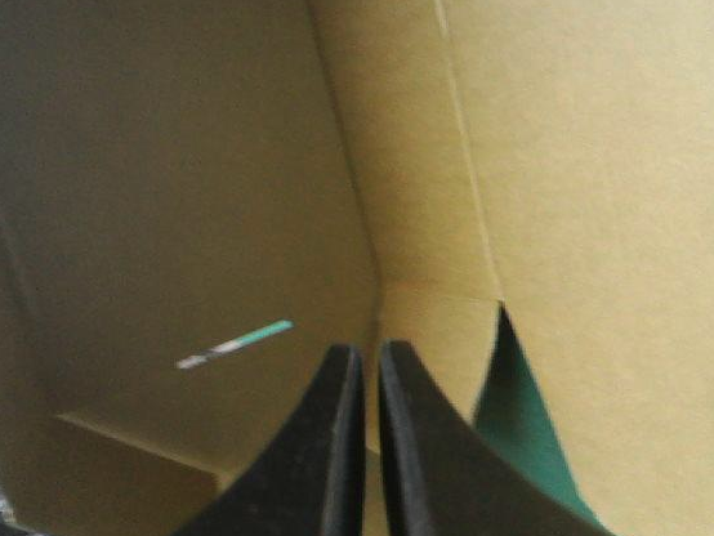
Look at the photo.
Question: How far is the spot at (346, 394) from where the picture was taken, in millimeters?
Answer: 97 mm

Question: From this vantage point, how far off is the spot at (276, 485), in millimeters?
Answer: 75 mm

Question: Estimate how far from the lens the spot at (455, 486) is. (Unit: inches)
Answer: 2.9 in

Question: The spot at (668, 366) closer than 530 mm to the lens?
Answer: yes

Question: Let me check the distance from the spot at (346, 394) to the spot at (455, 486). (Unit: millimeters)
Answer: 27 mm

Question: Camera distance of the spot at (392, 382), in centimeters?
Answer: 10.0 cm

